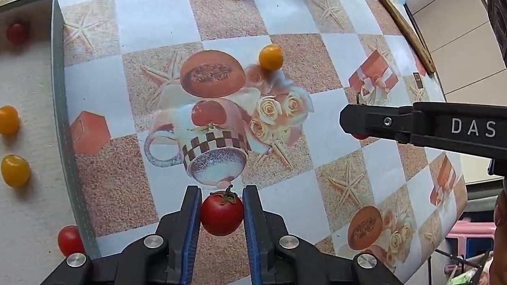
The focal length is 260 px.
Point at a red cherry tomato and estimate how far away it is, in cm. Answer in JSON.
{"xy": [222, 214], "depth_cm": 10.9}
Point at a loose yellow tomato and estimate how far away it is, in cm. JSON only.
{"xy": [270, 57], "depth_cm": 19.8}
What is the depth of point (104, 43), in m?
0.18
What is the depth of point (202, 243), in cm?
16.7
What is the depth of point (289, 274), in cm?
6.8
